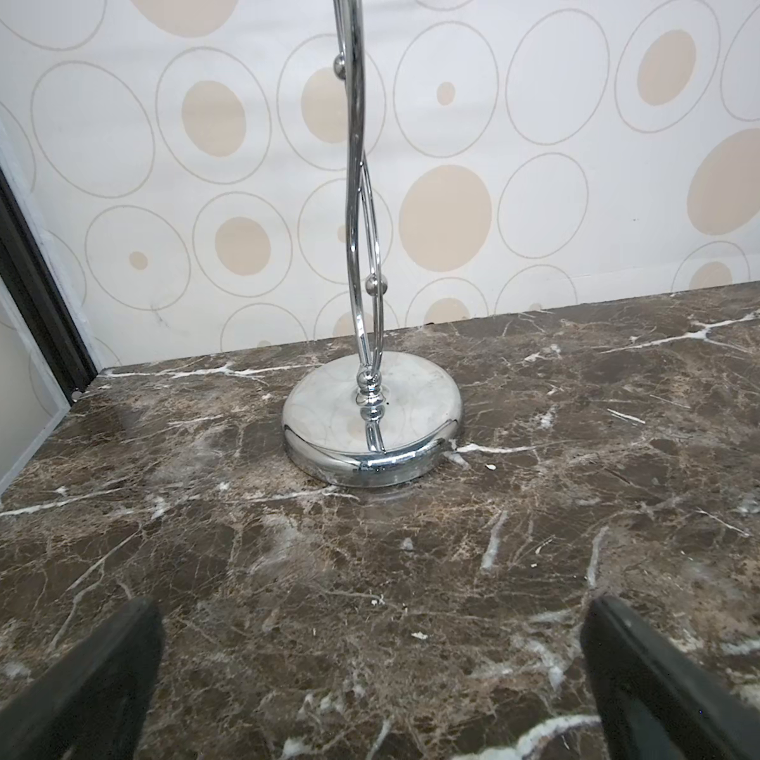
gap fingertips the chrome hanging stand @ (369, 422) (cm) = 21.7
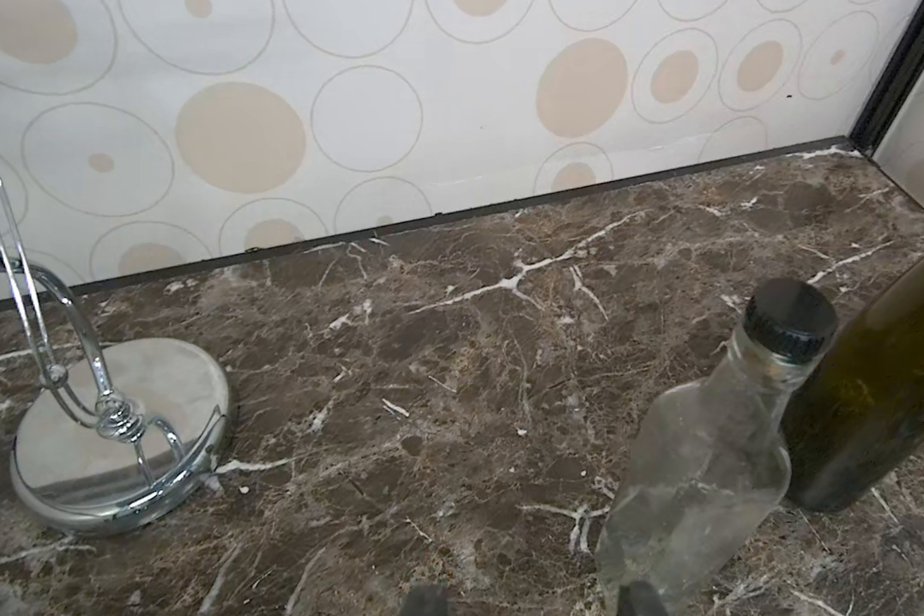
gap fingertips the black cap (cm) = 13.7
